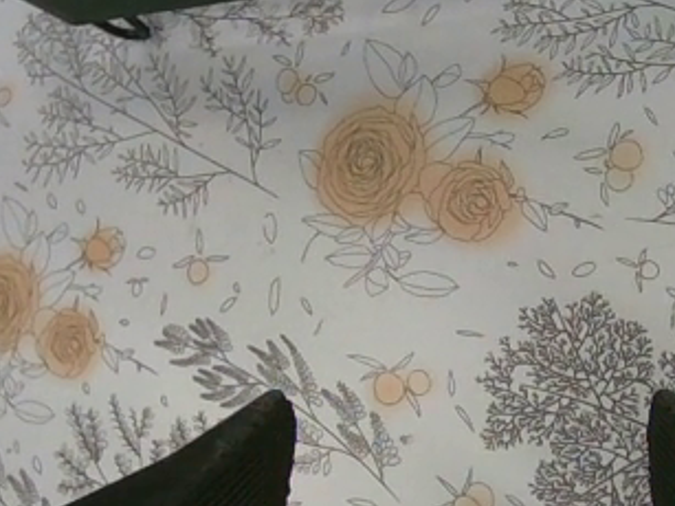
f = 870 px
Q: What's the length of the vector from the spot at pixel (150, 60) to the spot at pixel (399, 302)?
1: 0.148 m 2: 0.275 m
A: 1
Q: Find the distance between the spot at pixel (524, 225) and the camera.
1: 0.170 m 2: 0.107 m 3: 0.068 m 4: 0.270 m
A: 4
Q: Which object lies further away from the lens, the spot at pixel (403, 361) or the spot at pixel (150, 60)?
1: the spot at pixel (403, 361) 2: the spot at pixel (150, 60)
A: 2
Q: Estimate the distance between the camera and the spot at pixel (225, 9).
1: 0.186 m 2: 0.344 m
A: 2
